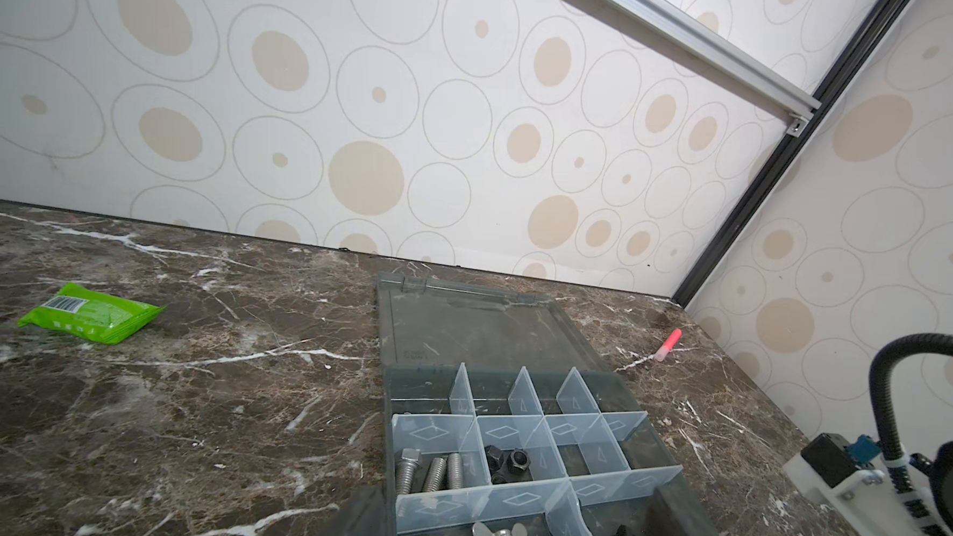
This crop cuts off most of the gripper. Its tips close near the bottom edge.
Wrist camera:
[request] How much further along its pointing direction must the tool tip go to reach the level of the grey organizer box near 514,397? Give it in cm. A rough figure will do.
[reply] 27 cm
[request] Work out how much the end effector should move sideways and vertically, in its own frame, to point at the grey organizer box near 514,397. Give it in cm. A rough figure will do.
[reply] 1 cm right / 19 cm down
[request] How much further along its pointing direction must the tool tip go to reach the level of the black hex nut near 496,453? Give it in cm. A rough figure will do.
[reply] 19 cm
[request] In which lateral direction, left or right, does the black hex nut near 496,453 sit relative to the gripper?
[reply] left
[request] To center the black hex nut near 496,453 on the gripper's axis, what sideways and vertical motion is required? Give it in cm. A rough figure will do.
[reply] 1 cm left / 19 cm down
